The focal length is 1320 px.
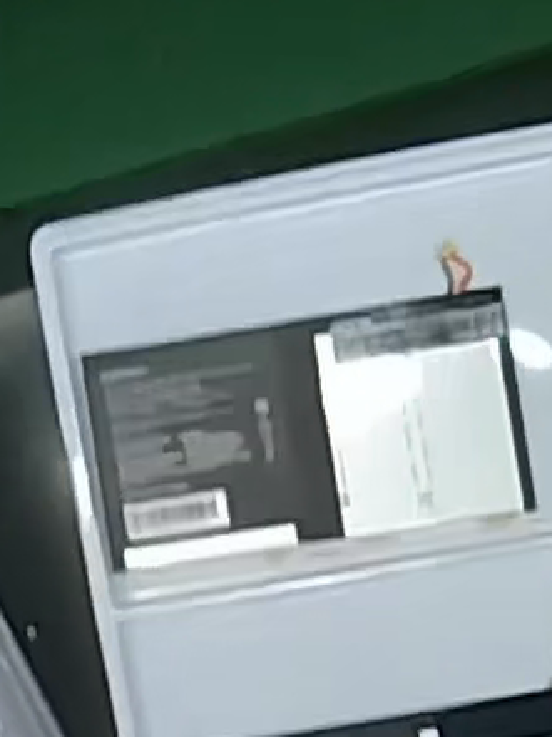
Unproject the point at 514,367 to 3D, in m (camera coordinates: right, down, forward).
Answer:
(0.097, 0.000, 0.535)

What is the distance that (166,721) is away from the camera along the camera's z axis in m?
0.550

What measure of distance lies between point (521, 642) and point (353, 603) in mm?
70

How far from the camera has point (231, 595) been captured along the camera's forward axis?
54.7 cm

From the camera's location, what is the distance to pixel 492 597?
1.757ft

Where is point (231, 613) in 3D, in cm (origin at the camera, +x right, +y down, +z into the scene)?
(-1.8, 10.2, 54.7)

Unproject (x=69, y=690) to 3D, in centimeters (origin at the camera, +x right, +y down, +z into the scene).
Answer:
(-10.0, 15.6, 64.0)

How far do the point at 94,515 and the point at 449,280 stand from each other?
0.177 metres

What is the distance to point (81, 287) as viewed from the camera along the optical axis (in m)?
0.553

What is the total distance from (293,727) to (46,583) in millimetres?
163

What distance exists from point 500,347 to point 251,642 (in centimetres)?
15.9

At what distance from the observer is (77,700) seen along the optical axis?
64.1 cm

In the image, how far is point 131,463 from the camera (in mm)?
553

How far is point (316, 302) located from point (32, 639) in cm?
22.9

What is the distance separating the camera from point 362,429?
543 mm

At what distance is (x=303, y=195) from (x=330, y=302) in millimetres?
45

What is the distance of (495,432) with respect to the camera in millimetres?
536

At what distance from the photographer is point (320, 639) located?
542mm
